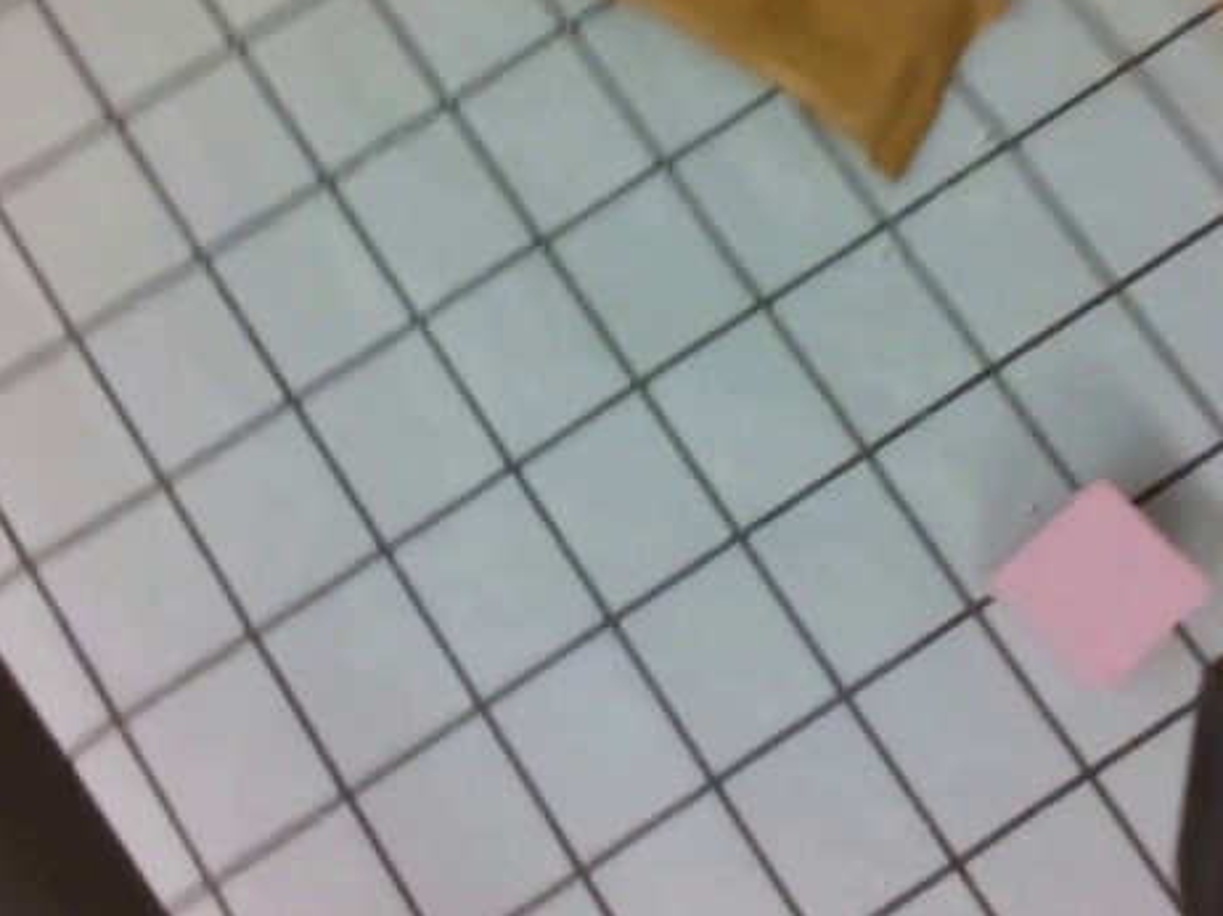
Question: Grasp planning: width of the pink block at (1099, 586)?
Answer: I'd estimate 1.4 inches.

